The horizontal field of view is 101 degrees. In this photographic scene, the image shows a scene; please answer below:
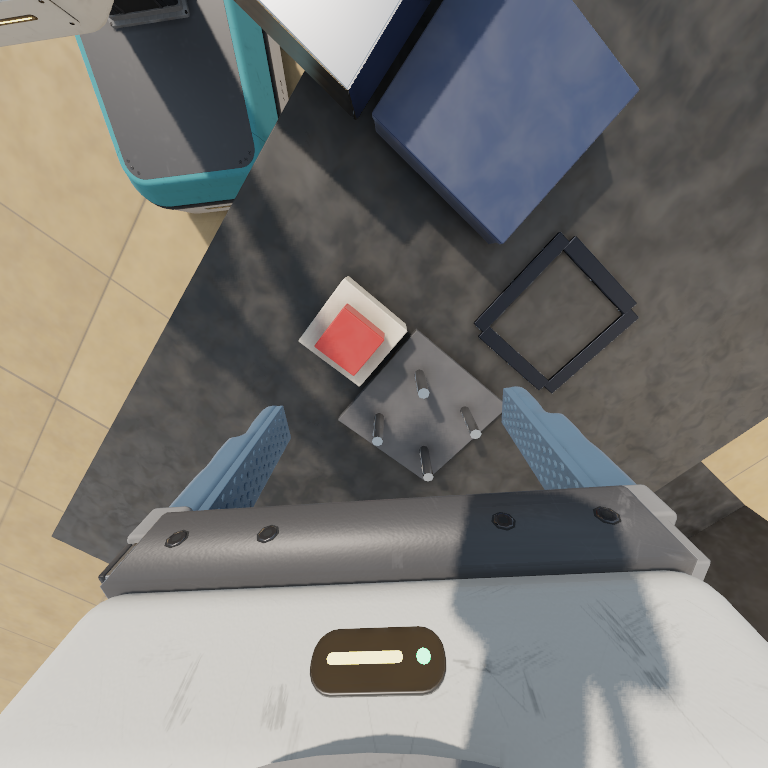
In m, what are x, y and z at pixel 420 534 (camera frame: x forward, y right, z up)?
(0.065, 0.007, -0.031)

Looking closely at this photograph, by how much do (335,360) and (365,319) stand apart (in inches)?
2.65

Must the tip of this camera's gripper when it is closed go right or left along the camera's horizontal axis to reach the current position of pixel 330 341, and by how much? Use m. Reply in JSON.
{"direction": "left", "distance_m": 0.073}

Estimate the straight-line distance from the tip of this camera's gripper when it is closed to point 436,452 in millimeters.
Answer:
411

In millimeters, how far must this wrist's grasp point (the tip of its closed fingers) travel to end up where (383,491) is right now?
479

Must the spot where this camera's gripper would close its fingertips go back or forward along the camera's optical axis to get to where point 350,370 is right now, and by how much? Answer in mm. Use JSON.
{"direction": "forward", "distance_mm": 257}

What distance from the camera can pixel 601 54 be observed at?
307mm

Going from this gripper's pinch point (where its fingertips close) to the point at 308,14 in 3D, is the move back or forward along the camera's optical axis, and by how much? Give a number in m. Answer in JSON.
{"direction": "forward", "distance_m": 0.100}

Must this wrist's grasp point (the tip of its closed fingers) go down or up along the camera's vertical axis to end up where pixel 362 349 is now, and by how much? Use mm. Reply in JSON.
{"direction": "up", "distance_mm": 60}

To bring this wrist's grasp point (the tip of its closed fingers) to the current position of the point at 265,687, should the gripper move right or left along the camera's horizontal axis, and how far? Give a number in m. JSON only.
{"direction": "left", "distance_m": 0.021}

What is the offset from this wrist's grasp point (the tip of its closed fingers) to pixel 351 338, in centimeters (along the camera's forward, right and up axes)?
(24.0, -4.6, 7.4)

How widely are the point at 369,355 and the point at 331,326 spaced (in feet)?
0.199

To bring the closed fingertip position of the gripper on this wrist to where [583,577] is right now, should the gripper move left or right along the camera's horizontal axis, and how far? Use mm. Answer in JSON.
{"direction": "right", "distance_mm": 29}

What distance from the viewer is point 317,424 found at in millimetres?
548

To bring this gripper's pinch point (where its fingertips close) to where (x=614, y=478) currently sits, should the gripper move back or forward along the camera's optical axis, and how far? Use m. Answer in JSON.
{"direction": "back", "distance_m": 0.073}

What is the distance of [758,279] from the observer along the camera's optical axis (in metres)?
0.441

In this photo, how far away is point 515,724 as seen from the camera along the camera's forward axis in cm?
3.7

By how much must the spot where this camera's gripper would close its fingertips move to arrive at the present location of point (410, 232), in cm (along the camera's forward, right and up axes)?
(26.5, 3.2, 22.1)

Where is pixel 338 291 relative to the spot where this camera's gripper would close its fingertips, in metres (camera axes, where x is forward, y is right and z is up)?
(0.254, -0.065, 0.138)

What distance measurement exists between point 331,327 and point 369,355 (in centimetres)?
6.0
